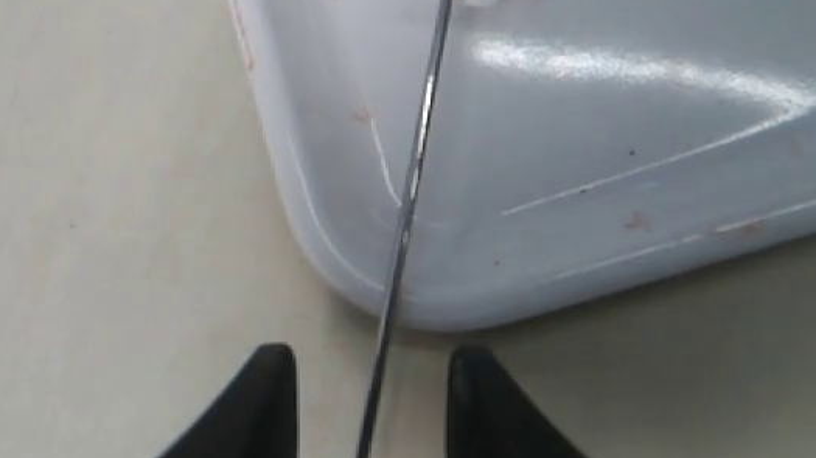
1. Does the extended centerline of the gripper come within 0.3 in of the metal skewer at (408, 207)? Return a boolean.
false
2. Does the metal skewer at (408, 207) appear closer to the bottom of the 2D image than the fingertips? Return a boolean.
false
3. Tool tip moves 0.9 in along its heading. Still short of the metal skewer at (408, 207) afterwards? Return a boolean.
true
